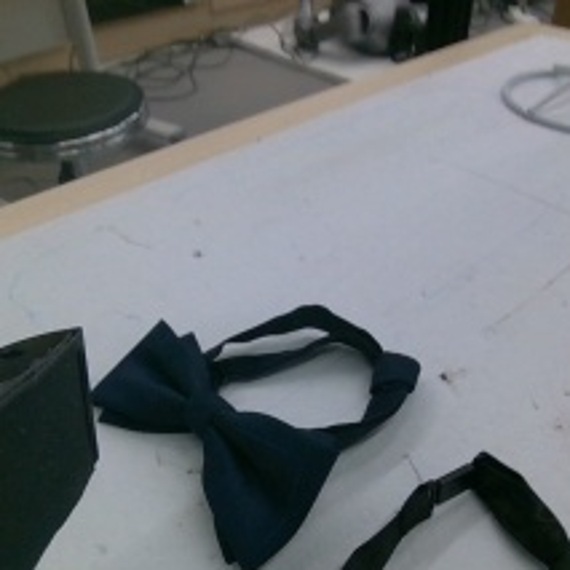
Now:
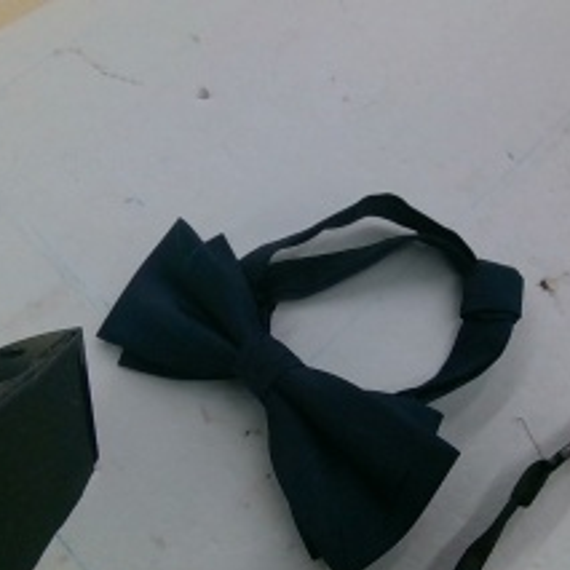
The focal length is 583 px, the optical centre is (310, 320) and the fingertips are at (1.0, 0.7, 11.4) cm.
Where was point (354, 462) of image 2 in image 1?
[265, 474]
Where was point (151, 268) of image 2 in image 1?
[135, 353]
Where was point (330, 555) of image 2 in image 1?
[240, 556]
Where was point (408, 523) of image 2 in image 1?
[301, 517]
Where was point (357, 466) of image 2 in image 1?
[267, 477]
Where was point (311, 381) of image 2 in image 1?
[241, 418]
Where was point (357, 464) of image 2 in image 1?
[267, 474]
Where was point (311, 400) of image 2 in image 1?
[238, 429]
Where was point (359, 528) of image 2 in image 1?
[265, 529]
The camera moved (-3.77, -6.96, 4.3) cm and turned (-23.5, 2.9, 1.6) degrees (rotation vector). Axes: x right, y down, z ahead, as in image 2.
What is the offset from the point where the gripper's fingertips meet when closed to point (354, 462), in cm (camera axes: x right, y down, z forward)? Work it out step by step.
In image 1: (265, 474)
Lens distortion: small
Corrected for the turn = (265, 474) rotated by (23.5, -2.9, -1.6) degrees = (237, 232)
Shift in y = 232 - 462 = -230 px
Pixels from centre = 232 - 320 = -88 px
Depth = (focal length * move down - pixels from centre * move ahead) / shift = (583 * (-6.96) - (-88) * 4.3) / (-230) = (-4057.68 - (-378.4)) / (-230) = -3679.28 / (-230) = 16.0 cm
Right of the camera = (x - centre x) * depth / focal length = (354 - 310) * 16.0 / 583 = 1.2 cm
Down from the camera = (y - centre y) * depth / focal length = (462 - 320) * 16.0 / 583 = 3.9 cm
From the fingertips = (right, down, depth) - fingertips = (1.2, 3.9, 16.0) - (1.0, 0.7, 11.4) = (0.2, 3.2, 4.6) cm
If I closed now, would that point be between the fingertips? no
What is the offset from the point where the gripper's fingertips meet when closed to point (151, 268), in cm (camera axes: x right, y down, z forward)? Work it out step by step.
In image 1: (135, 353)
Lens distortion: small
Corrected for the turn = (135, 353) rotated by (23.5, -2.9, -1.6) degrees = (87, 109)
Shift in y = 109 - 268 = -159 px
Pixels from centre = 109 - 320 = -211 px
Depth = (focal length * move down - pixels from centre * move ahead) / shift = (583 * (-6.96) - (-211) * 4.3) / (-159) = (-4057.68 - (-907.3)) / (-159) = -3150.38 / (-159) = 19.8 cm
Right of the camera = (x - centre x) * depth / focal length = (151 - 310) * 19.8 / 583 = -5.4 cm
Down from the camera = (y - centre y) * depth / focal length = (268 - 320) * 19.8 / 583 = -1.8 cm
From the fingertips = (right, down, depth) - fingertips = (-5.4, -1.8, 19.8) - (1.0, 0.7, 11.4) = (-6.4, -2.5, 8.4) cm
If I closed now, would that point be between the fingertips? no
